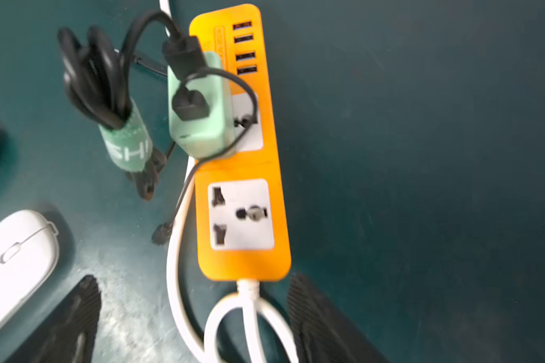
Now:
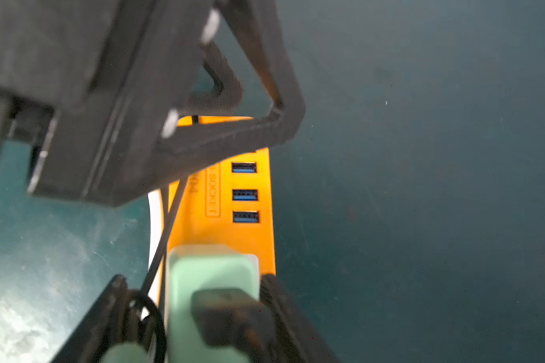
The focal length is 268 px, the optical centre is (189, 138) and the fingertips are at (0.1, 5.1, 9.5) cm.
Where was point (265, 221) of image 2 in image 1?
[262, 70]
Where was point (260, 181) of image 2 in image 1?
[256, 45]
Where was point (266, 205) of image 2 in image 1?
[262, 60]
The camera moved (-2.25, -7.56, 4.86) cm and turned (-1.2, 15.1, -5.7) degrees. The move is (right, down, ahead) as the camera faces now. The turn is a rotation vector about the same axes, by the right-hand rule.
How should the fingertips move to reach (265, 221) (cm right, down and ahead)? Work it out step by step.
In image 1: (262, 70)
Lens distortion: small
Corrected for the turn = (262, 70) rotated by (1.2, -15.1, 5.7) degrees = (196, 71)
Parallax in y = 71 - 221 = -150 px
Pixels from centre = 71 - 138 = -67 px
Depth = (focal length · move down - pixels from centre · move ahead) / parallax = (268 · (-7.56) - (-67) · 4.86) / (-150) = (-2026.08 - (-325.62)) / (-150) = -1700.46 / (-150) = 11.3 cm
Right of the camera ≈ 3.2 cm
Down from the camera ≈ 3.2 cm
Offset = (right, down, depth) - fingertips = (3.2, 3.2, 11.3) - (0.1, 5.1, 9.5) = (3.1, -1.9, 1.8) cm
Between the fingers? no
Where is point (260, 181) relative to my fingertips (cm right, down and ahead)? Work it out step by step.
In image 1: (256, 45)
Lens distortion: small, but non-square pixels can throw off triangulation
Estimated depth ≈ 12.1 cm
Right of the camera = (x - centre x) · depth / focal length = (260 - 189) · 12.1 / 268 = 3.2 cm
Down from the camera = (y - centre y) · depth / focal length = (181 - 138) · 12.1 / 268 = 1.9 cm
Offset = (right, down, depth) - fingertips = (3.2, 1.9, 12.1) - (0.1, 5.1, 9.5) = (3.1, -3.2, 2.6) cm
Between the fingers? no
